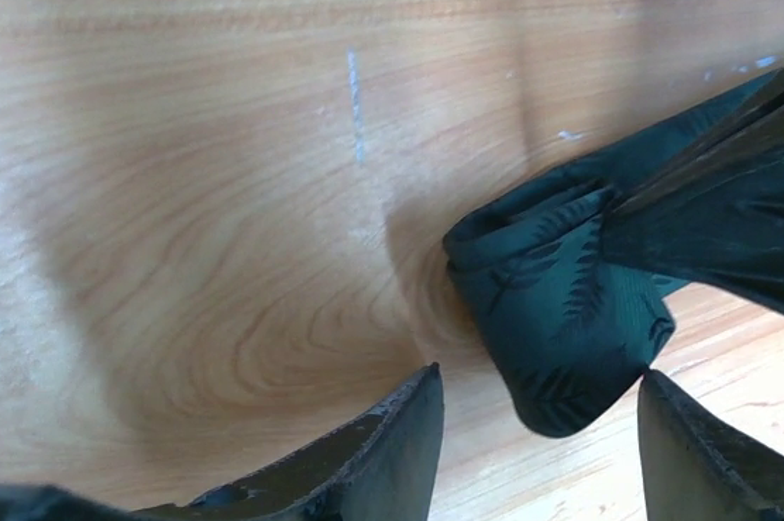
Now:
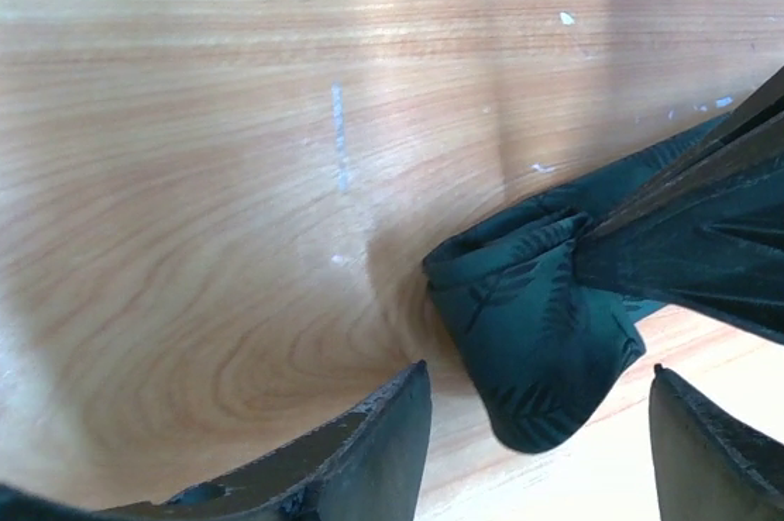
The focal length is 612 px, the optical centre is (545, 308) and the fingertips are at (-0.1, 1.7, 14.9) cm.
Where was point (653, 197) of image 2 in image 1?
[685, 172]
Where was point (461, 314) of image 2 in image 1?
[482, 297]
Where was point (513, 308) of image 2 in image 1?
[536, 292]
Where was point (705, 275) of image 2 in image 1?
[739, 254]
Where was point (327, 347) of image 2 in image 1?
[347, 321]
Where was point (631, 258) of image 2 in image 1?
[659, 236]
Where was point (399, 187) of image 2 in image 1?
[419, 158]
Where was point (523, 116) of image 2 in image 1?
[548, 80]
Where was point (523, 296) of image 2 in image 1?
[547, 279]
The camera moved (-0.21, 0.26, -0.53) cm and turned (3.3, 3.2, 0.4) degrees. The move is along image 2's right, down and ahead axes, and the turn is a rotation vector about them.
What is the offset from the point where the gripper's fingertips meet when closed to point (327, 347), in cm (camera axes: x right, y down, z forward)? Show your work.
Match in image 1: (347, 321)
Lens distortion: small
Corrected for the turn = (347, 321) rotated by (-3.3, -3.2, -0.4) degrees = (308, 359)
Parallax in x = 308 − 327 = -19 px
Pixels from centre = 308 − 545 = -237 px
Depth = (focal length × move right − pixels from centre × move ahead) ÷ parallax = (612 × (-0.21) − (-237) × (-0.53)) ÷ (-19) = (-128.52 − 125.61) ÷ (-19) = -254.13 ÷ (-19) = 13.4 cm
Right of the camera = (x − centre x) × depth ÷ focal length = (327 − 545) × 13.4 ÷ 612 = -4.8 cm
Down from the camera = (y − centre y) × depth ÷ focal length = (347 − 308) × 13.4 ÷ 612 = 0.9 cm
Offset = (right, down, depth) − fingertips = (-4.8, 0.9, 13.4) − (-0.1, 1.7, 14.9) = (-4.7, -0.8, -1.5) cm
Would closing now pinch that exact spot? maybe
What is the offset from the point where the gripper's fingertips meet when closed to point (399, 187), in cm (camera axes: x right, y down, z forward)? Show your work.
Match in image 1: (419, 158)
Lens distortion: small
Corrected for the turn = (419, 158) rotated by (-3.3, -3.2, -0.4) degrees = (384, 194)
Parallax in x = 384 − 399 = -15 px
Pixels from centre = 384 − 545 = -161 px
Depth = (focal length × move right − pixels from centre × move ahead) ÷ parallax = (612 × (-0.21) − (-161) × (-0.53)) ÷ (-15) = (-128.52 − 85.33) ÷ (-15) = -213.85 ÷ (-15) = 14.3 cm
Right of the camera = (x − centre x) × depth ÷ focal length = (399 − 545) × 14.3 ÷ 612 = -3.4 cm
Down from the camera = (y − centre y) × depth ÷ focal length = (187 − 308) × 14.3 ÷ 612 = -2.8 cm
Offset = (right, down, depth) − fingertips = (-3.4, -2.8, 14.3) − (-0.1, 1.7, 14.9) = (-3.3, -4.5, -0.6) cm
Would closing now pinch that exact spot? no
